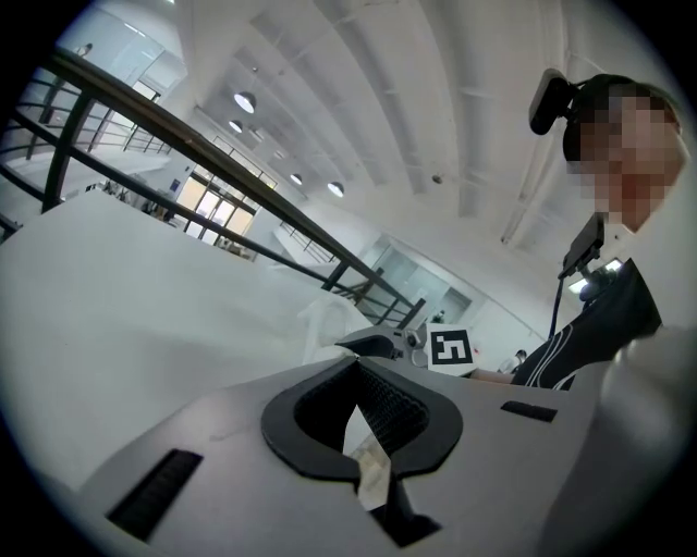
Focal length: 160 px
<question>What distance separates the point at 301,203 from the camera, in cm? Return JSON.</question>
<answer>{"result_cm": 767.9}</answer>
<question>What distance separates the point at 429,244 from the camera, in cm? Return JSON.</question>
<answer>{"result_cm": 431.8}</answer>
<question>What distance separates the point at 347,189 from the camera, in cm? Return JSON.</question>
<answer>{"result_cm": 625.8}</answer>
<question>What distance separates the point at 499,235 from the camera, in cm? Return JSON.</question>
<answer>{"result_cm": 340.8}</answer>
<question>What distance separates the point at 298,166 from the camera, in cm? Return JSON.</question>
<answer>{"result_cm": 618.6}</answer>
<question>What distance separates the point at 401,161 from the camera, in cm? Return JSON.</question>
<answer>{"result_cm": 388.0}</answer>
